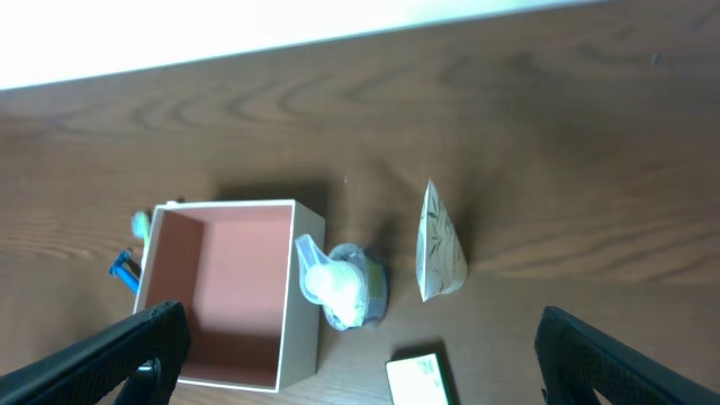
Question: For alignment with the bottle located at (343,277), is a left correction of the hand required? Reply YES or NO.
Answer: YES.

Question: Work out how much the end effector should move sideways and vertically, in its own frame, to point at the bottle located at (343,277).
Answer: 0.012 m left, then 0.119 m down.

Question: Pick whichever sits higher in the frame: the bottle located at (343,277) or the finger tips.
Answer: The bottle located at (343,277).

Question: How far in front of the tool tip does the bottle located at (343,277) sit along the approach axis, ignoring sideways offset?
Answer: 0.186 m.

